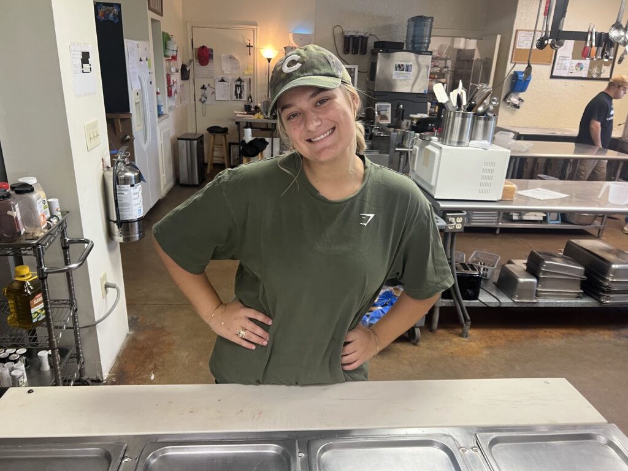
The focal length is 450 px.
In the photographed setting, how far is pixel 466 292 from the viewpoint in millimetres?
3088

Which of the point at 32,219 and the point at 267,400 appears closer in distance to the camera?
the point at 267,400

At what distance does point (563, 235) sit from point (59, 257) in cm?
490

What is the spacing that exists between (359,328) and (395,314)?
128mm

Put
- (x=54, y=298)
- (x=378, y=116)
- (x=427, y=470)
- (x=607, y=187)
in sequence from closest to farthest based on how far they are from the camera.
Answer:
(x=427, y=470) < (x=54, y=298) < (x=607, y=187) < (x=378, y=116)

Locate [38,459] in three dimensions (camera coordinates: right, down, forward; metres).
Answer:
(-0.53, 0.43, 0.86)

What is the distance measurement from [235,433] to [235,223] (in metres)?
0.45

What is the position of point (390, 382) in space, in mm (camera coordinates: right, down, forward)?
(193, 374, 1146)

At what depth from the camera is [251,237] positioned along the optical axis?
3.44 ft

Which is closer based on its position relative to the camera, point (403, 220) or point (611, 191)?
point (403, 220)

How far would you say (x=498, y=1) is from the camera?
6586 mm

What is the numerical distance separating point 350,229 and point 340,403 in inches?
16.1

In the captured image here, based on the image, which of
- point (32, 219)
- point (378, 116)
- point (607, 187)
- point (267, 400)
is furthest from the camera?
point (378, 116)

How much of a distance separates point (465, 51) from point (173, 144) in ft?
15.5

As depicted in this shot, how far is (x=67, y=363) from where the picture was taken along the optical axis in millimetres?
2240

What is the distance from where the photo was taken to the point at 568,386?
115cm

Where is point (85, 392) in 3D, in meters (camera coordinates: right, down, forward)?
(-0.54, 0.37, 1.06)

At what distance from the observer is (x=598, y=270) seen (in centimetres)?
317

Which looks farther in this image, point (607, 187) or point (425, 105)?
point (425, 105)

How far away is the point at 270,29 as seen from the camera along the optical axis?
22.9 ft

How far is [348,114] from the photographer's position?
0.98m

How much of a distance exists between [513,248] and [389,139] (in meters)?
1.71

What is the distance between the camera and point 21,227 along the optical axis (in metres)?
1.72
